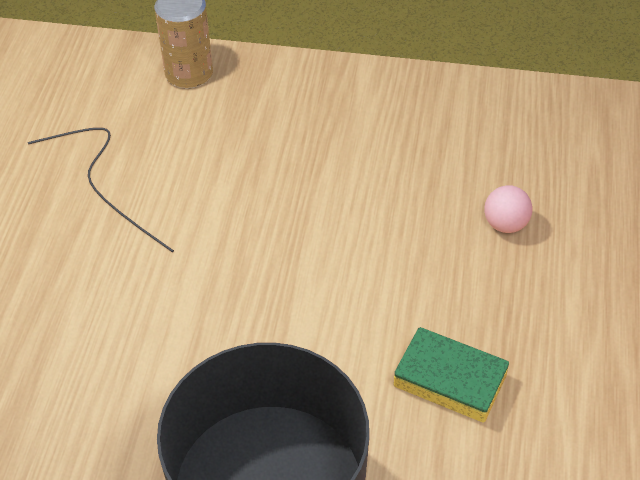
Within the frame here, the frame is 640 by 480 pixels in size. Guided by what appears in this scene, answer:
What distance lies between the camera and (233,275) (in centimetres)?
134.3

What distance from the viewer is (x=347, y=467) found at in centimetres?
117.5

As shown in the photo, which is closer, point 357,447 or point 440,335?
point 357,447

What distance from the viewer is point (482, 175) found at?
1442 mm

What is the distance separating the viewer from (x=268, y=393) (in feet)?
3.949

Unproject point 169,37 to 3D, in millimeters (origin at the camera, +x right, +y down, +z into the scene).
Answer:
(-195, -262, 1483)

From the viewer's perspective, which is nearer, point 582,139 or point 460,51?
point 582,139

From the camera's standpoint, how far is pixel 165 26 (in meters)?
1.471

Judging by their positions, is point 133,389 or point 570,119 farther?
point 570,119

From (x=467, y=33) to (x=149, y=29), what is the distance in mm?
723

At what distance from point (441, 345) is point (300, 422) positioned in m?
0.175

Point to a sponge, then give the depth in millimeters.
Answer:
(451, 374), 1219 millimeters

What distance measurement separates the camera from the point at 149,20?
8.639 feet

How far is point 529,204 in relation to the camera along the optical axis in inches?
53.15

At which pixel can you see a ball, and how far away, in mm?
[508, 209], 1339 mm

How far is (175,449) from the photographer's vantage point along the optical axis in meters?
1.148

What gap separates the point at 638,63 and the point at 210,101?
1.314 m

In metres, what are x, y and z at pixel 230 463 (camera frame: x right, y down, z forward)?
(-0.092, 0.230, 1.180)

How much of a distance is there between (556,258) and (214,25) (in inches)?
57.50
